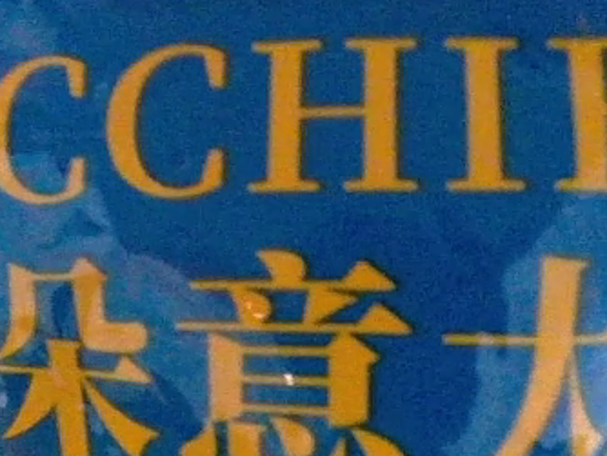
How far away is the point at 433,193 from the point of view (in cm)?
6.4

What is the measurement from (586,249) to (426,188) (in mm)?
16

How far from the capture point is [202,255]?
6.4 cm

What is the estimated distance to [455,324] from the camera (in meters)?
0.07

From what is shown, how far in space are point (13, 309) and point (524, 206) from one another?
4.8 cm

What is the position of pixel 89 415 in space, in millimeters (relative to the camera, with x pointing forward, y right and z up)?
(68, -21, -18)

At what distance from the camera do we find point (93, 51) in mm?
63

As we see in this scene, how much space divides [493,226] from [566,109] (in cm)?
1.1

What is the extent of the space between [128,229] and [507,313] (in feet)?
0.12

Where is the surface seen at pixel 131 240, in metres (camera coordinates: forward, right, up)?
(0.064, -0.016, -0.001)

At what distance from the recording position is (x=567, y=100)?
0.06 m

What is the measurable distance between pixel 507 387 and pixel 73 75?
0.05 metres

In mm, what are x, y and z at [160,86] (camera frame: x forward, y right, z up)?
(63, -13, 12)

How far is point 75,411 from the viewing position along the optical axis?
68 mm

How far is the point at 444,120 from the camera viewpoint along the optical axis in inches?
2.48

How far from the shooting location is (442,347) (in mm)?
66

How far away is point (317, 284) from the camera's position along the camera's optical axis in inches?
2.54
